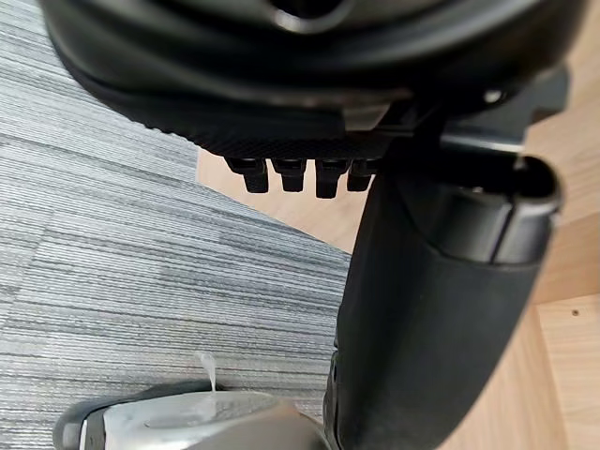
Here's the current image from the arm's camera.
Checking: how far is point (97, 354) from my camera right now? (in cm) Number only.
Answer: 37.2
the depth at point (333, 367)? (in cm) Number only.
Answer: 7.9
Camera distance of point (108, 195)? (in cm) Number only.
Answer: 44.8
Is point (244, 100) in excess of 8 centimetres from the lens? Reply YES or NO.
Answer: NO
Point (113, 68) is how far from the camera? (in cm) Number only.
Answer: 4.4
